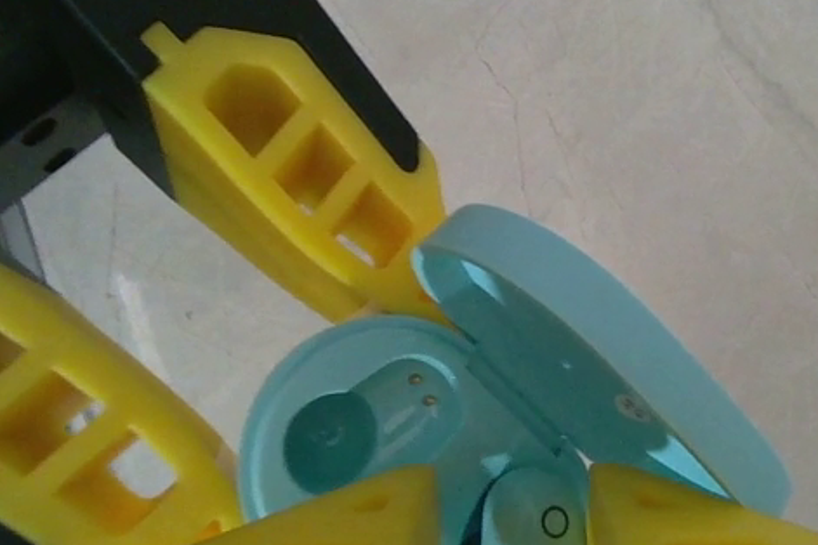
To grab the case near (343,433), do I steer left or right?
left
